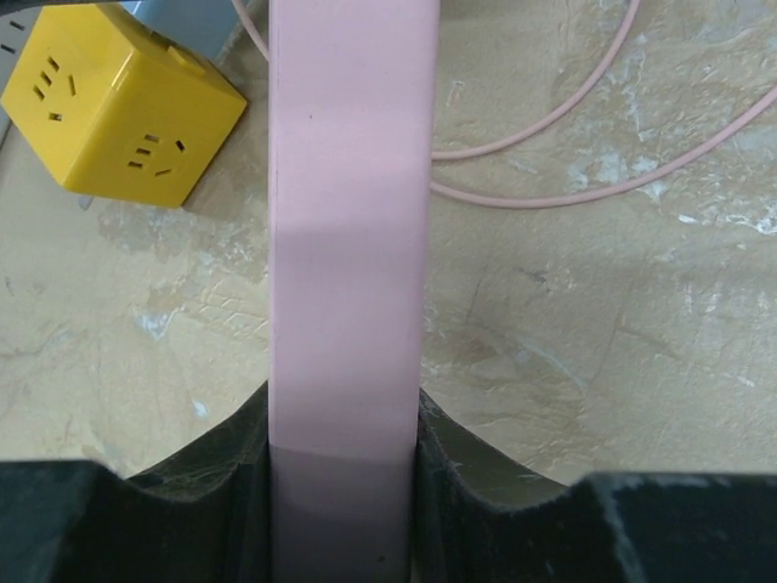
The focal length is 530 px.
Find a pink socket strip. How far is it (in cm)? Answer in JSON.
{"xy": [351, 81], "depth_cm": 8.3}
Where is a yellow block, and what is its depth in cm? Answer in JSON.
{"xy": [122, 106], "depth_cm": 18.3}
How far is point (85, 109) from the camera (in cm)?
18.5
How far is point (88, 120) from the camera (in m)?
0.18
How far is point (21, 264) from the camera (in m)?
0.29
